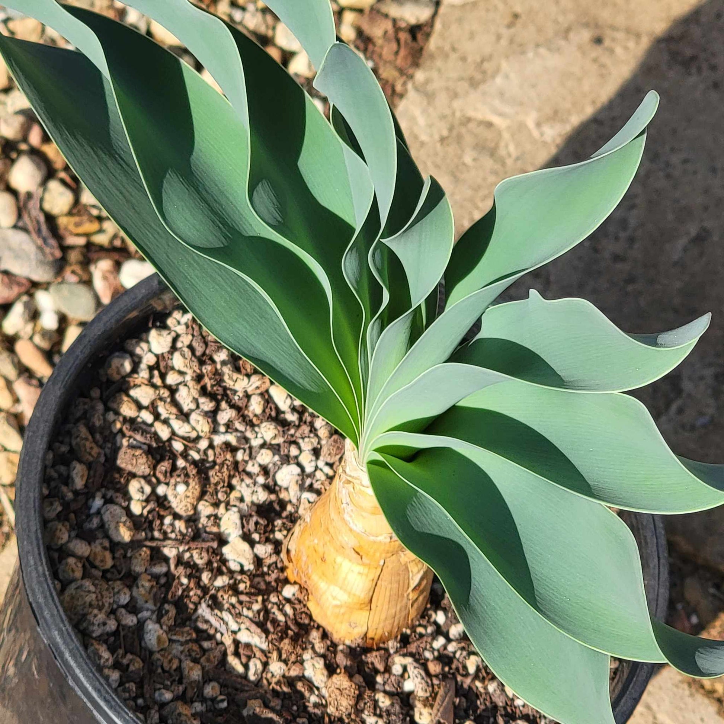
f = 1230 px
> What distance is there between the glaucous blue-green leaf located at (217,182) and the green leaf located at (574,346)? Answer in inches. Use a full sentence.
From the glaucous blue-green leaf located at (217,182) to the green leaf located at (574,346) it is 5.7 inches.
